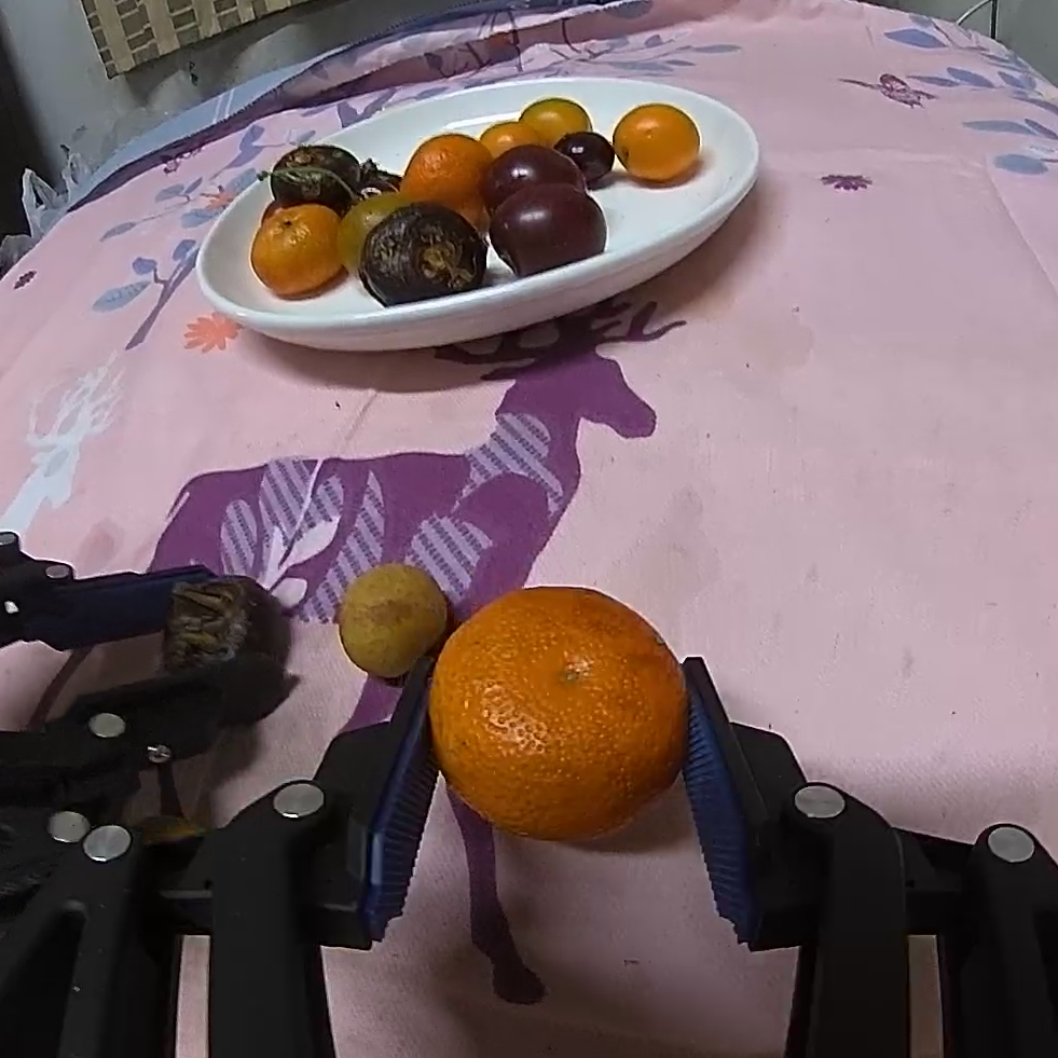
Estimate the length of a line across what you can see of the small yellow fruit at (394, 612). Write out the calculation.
True size ≈ 2.6 cm
Opposite edges: (348, 656), (432, 578)
Apparent size = √((432 − 348)² + (656 − 578)²) = 115 px
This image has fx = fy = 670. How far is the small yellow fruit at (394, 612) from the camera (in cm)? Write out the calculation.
Distance from the camera = focal length × true size / apparent size = 670 × 2.6 / 115 = 15.1 cm
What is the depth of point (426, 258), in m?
0.208
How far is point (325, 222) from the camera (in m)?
0.245
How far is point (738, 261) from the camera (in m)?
0.232
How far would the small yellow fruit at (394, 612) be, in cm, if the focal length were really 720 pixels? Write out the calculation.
Distance from the camera = focal length × true size / apparent size = 720 × 2.6 / 115 = 16.3 cm
